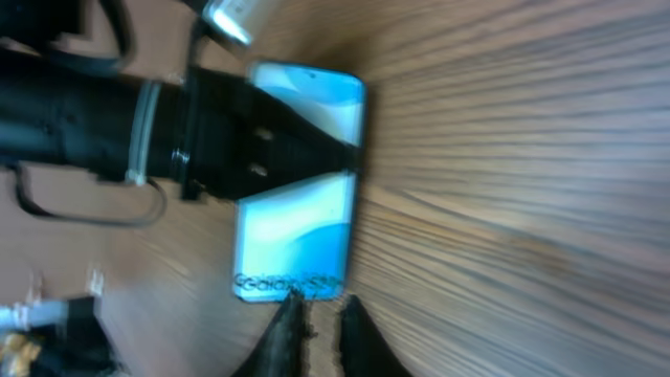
what is distance of the surface at (650, 194) to the camera
Round it.
About 0.14 meters.
How far apart, point to point, are the surface at (467, 86) and the surface at (650, 194)? Round it.
About 0.10 meters.
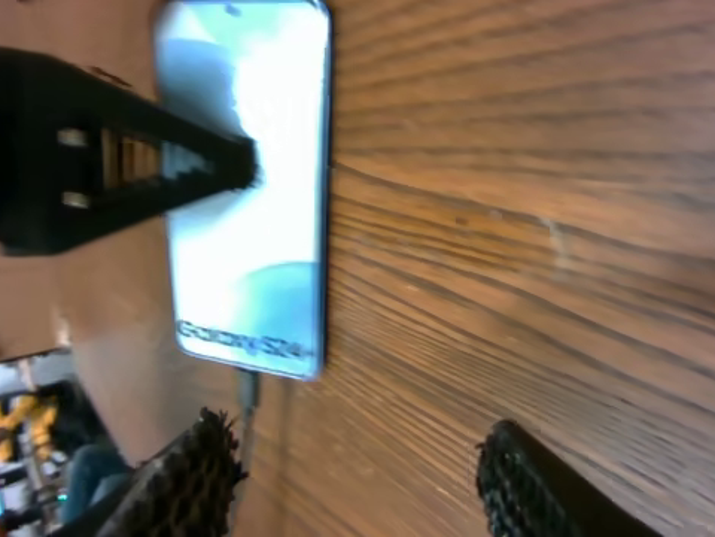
what is distance of the surface at (688, 242) to the camera
Round it.
About 0.10 meters.
How far apart, point to point, are the surface at (362, 85) and the surface at (32, 340)? Round it.
About 0.85 meters.
